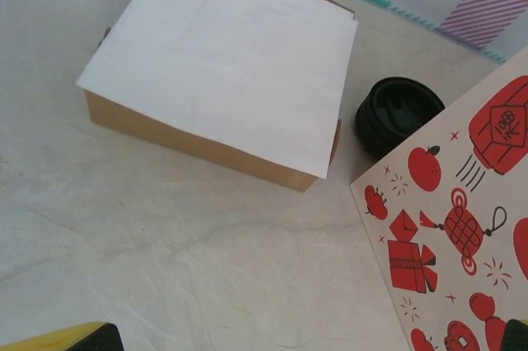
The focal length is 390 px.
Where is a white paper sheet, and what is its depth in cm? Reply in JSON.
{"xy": [223, 52], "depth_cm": 33.7}
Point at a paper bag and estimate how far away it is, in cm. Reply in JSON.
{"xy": [448, 205], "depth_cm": 29.3}
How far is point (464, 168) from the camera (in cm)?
27.2
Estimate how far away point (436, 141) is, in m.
0.293
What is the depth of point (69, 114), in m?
0.330
